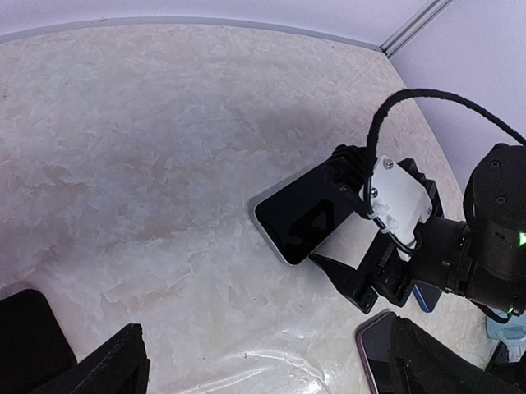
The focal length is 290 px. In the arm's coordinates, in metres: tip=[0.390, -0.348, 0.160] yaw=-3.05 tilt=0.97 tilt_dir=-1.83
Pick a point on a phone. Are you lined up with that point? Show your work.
Phone: at (373, 334)
Spot straight below the gripper: (186, 330)
Gap right in the picture ≈ 0.203 m
Gap up in the picture ≈ -0.016 m
Picture right, in the arm's axes = (cos(yaw), sin(yaw)) = (cos(-3.05), sin(-3.05)) = (-0.996, -0.091)
Picture up, in the arm's axes = (-sin(yaw), cos(yaw)) = (0.091, -0.996)
Move = gap right * picture right + gap up * picture up = 0.203 * (-0.996, -0.091) + (-0.016) * (0.091, -0.996) = (-0.204, -0.003) m
New position = tip + move = (0.390, -0.348) + (-0.204, -0.003) = (0.186, -0.351) m
Length of the move = sqrt((-0.204)^2 + (-0.003)^2) = 0.204 m
Lined up (within 0.02 m)? 0.204 >= 0.02, so no
